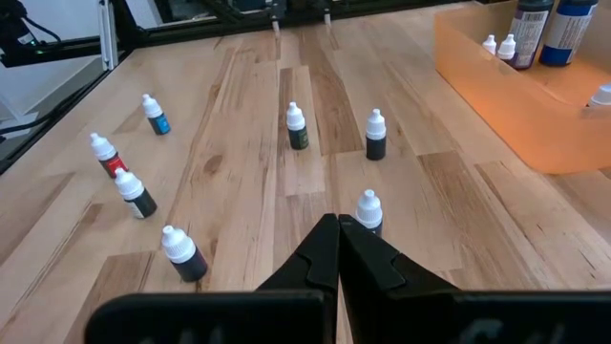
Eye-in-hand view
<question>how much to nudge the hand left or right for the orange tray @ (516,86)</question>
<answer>Approximately 15.9 centimeters right.</answer>
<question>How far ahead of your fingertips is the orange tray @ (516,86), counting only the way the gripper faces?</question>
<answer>16.4 centimeters.</answer>
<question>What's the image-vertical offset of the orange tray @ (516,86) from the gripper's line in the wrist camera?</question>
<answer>Go 3.3 centimeters up.</answer>
